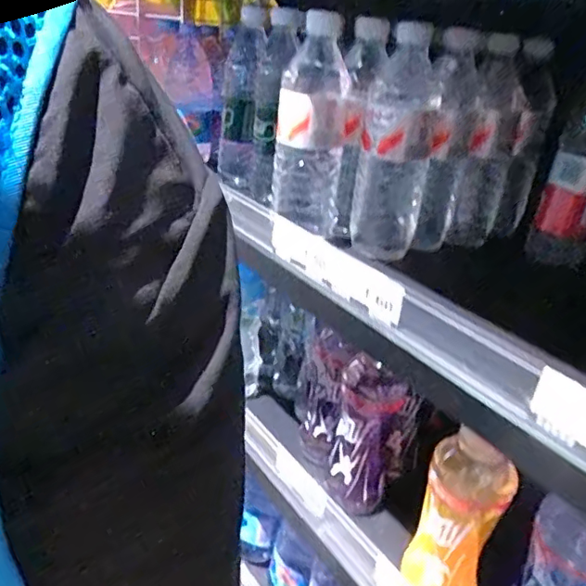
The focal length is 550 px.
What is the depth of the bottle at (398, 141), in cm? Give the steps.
Edge pixels: (413, 21), (378, 261)
Actual size: about 24.7 cm
Size in pixels = sqrt((413 - 378)^2 + (261 - 21)^2) = 243 px
Depth = focal length * actual size / size in pixels = 550 * 24.7 / 243 = 55.9 cm
